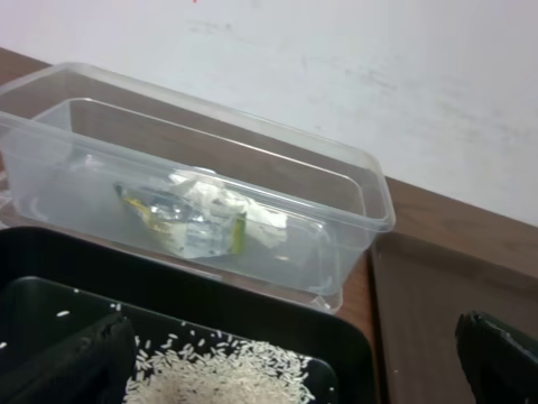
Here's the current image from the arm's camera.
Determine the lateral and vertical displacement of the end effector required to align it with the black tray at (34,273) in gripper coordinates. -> It's 0.190 m left and 0.090 m down.
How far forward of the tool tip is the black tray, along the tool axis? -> 0.143 m in the pointing direction.
